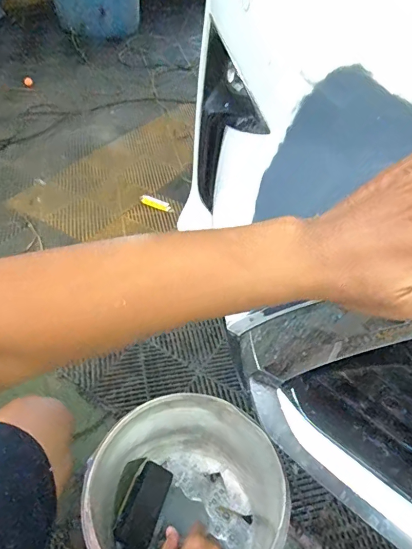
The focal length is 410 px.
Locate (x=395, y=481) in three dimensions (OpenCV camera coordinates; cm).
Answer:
(21.3, 23.2, 45.3)

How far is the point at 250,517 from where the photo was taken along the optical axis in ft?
2.55

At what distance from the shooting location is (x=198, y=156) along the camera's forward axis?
71.8 cm

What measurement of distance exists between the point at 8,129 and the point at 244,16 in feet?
5.46

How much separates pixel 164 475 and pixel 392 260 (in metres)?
0.72

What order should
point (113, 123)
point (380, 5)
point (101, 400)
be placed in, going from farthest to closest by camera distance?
point (113, 123) > point (101, 400) > point (380, 5)

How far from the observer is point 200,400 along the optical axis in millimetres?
696

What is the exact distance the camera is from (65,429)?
0.68 metres

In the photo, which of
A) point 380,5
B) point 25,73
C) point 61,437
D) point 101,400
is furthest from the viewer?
point 25,73

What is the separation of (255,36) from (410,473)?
0.59 metres

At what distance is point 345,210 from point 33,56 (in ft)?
8.93

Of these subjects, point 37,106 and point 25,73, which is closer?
point 37,106

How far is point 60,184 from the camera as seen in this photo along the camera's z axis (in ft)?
5.41

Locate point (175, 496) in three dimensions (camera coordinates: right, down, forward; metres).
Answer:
(-0.059, 0.433, 0.794)

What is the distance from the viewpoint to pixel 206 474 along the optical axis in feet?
2.69

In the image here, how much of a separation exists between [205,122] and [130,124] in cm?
144.0

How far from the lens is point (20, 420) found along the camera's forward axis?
0.65 m

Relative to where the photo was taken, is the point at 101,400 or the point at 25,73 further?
the point at 25,73

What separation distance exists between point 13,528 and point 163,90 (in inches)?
97.01

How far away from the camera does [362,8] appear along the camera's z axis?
0.53 metres

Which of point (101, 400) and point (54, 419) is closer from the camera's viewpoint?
point (54, 419)

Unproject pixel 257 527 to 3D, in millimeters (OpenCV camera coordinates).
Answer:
(98, 478, 765)

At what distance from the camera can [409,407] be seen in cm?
41.7
